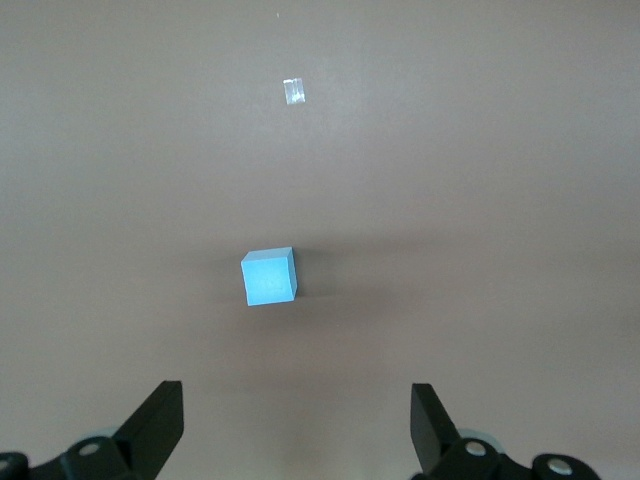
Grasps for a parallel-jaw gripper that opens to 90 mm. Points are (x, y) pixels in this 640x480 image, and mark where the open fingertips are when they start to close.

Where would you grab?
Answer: [[241, 277], [300, 270]]

